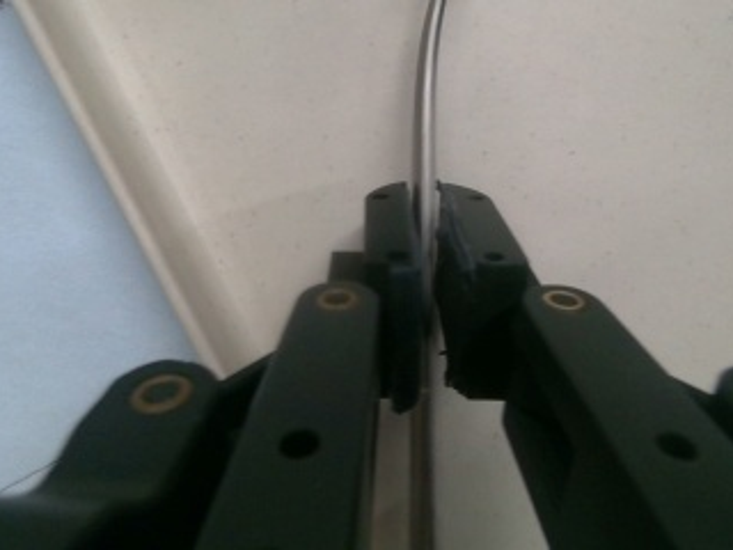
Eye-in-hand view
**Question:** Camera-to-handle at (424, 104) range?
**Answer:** 11.2 centimeters from the camera.

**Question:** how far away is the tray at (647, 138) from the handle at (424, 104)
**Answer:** The distance is about 5.7 centimeters.

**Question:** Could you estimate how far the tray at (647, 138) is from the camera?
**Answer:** The depth is 11.9 centimeters.

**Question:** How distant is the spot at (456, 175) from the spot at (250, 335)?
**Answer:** Somewhere around 5.8 centimeters.

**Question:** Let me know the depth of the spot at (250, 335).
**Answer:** Looks like 10.4 centimeters.

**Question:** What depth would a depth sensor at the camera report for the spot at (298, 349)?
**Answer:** Close to 6.8 centimeters.

